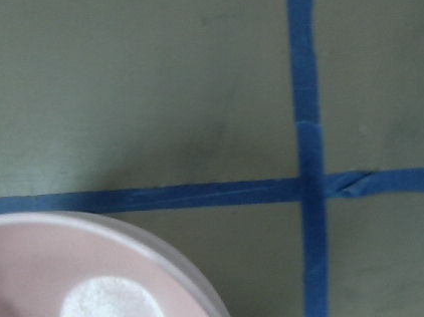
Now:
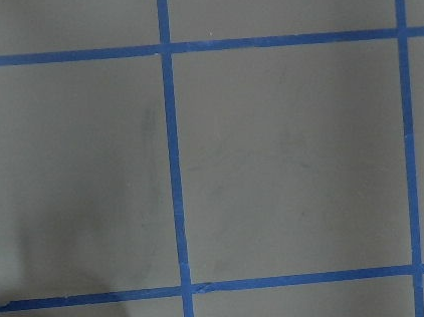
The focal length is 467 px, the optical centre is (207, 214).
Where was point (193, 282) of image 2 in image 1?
[328, 170]
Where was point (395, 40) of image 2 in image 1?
out of view
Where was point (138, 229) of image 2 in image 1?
[194, 33]
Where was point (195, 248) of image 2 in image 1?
[338, 83]
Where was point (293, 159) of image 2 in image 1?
out of view
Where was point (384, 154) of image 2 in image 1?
out of view
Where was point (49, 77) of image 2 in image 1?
out of view
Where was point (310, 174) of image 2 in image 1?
out of view
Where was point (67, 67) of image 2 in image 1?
out of view
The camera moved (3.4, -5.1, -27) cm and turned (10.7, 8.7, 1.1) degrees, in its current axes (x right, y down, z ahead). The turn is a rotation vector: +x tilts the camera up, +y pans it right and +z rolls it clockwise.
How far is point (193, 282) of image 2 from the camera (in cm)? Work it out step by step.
Same point in image 1: (328, 170)
Lens distortion: small
Corrected for the turn = (328, 170) rotated by (-10.7, -8.7, -1.1) degrees = (254, 256)
Disparity in x = 254 - 193 = 61 px
Pixels from centre = 254 - 207 = 47 px
Depth = (focal length × move right - pixels from centre × move ahead) / disparity = (467 × 3.4 - 47 × (-27)) / 61 = (1587.8 - (-1269)) / 61 = 2856.8 / 61 = 46.8 cm
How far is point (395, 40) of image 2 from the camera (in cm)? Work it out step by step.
Same point in image 1: out of view, so can't triangulate
Estimated depth ≈ 46.4 cm
